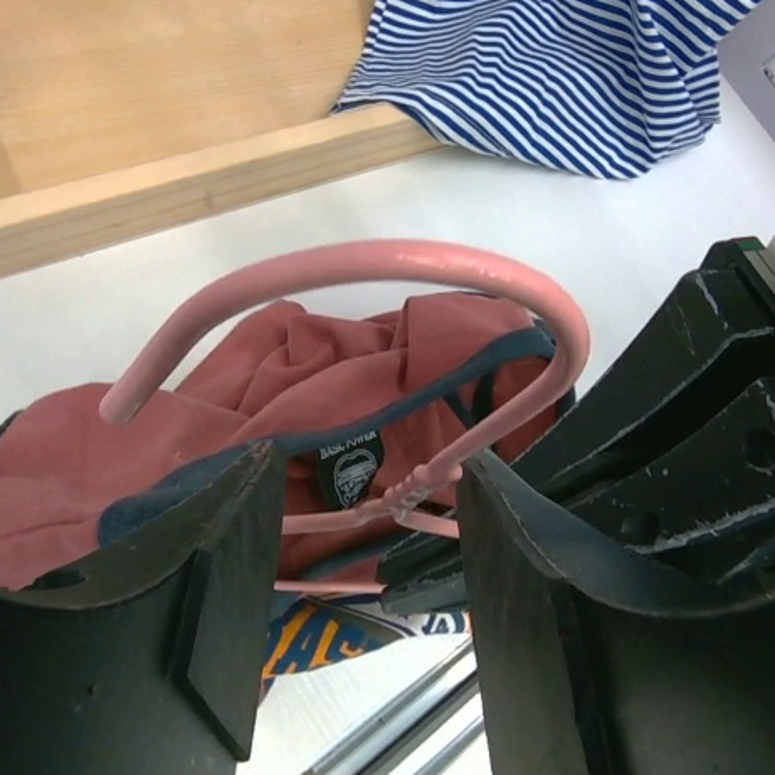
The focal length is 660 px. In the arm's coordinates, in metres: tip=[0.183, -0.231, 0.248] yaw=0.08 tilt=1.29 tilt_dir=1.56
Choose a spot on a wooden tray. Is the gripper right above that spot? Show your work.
Wooden tray: pixel (103, 106)
Where the gripper would land: (233, 568)
Offset right in the image ≈ -0.110 m
Offset up in the image ≈ 0.280 m
Image right, in the arm's axes = (cos(yaw), sin(yaw)) = (cos(0.08), sin(0.08)) = (0.997, 0.080)
Image up, in the arm's axes = (-sin(yaw), cos(yaw)) = (-0.080, 0.997)
Move = offset right × image right + offset up × image up = -0.110 × (0.997, 0.080) + 0.280 × (-0.080, 0.997) = (-0.132, 0.270) m
Goal = tip + move = (0.183, -0.231) + (-0.132, 0.270) = (0.051, 0.039) m
Length of the move = √((-0.132)² + 0.270²) = 0.301 m
Lined up (within 0.02 m)? 0.301 ≥ 0.02, so no
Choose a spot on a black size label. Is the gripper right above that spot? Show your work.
Black size label: pixel (348, 464)
Where the gripper would land: (233, 568)
Offset right in the image ≈ 0.031 m
Offset up in the image ≈ 0.033 m
Image right, in the arm's axes = (cos(yaw), sin(yaw)) = (cos(0.08), sin(0.08)) = (0.997, 0.080)
Image up, in the arm's axes = (-sin(yaw), cos(yaw)) = (-0.080, 0.997)
Move = offset right × image right + offset up × image up = 0.031 × (0.997, 0.080) + 0.033 × (-0.080, 0.997) = (0.028, 0.035) m
Goal = tip + move = (0.183, -0.231) + (0.028, 0.035) = (0.211, -0.196) m
Length of the move = √(0.028² + 0.035²) = 0.045 m
Lined up (within 0.02 m)? 0.045 ≥ 0.02, so no
